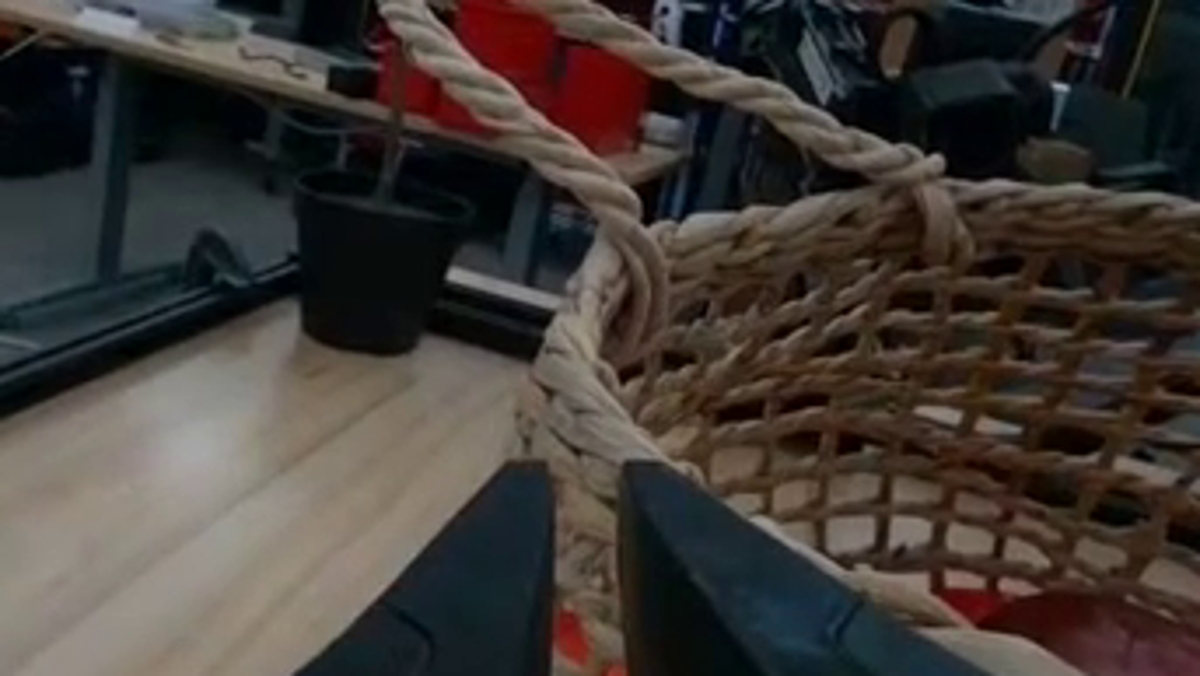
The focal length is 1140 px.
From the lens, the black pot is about 71.3 cm away.
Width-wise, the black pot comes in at 9.7 cm.
